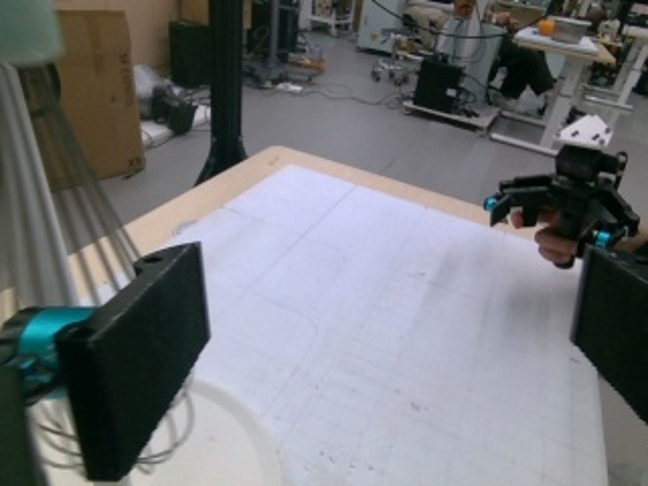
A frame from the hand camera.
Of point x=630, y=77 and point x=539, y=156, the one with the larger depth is point x=630, y=77.
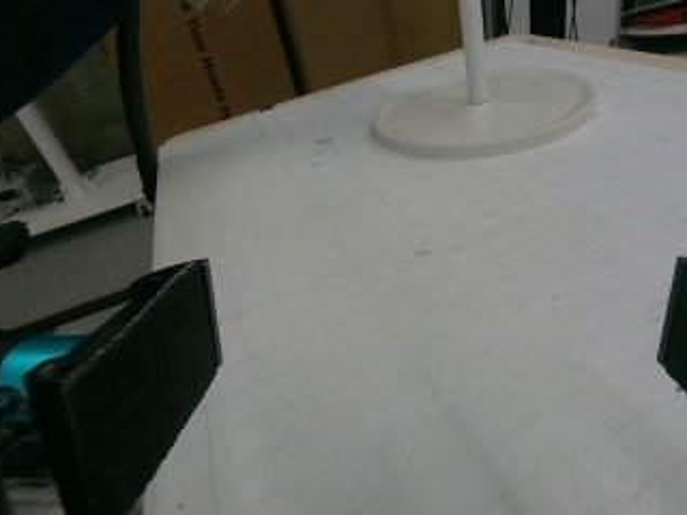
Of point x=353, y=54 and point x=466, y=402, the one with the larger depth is point x=353, y=54.
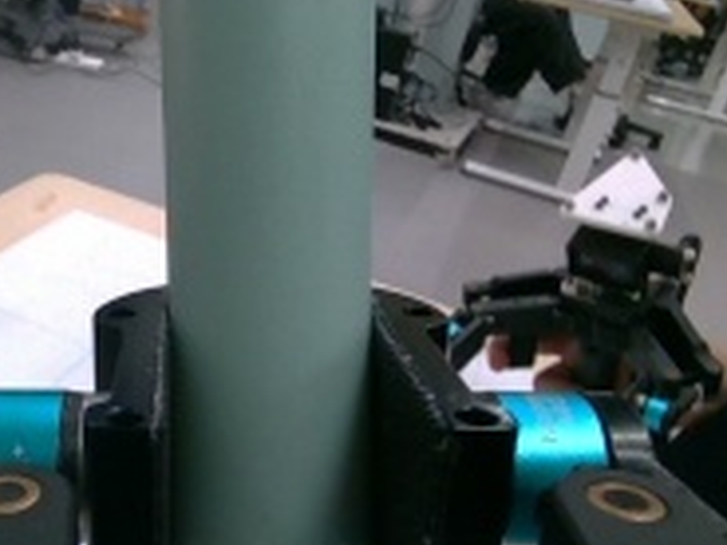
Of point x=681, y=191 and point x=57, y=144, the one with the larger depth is point x=681, y=191.
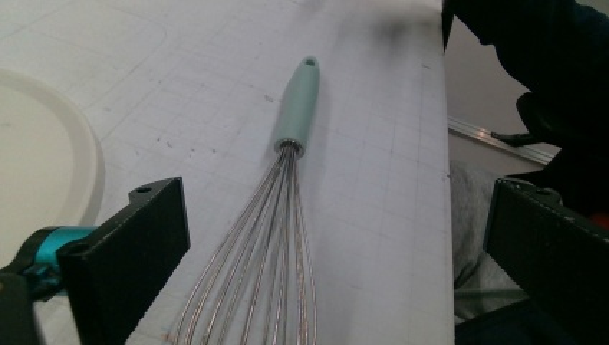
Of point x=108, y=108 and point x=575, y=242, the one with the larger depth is point x=108, y=108.
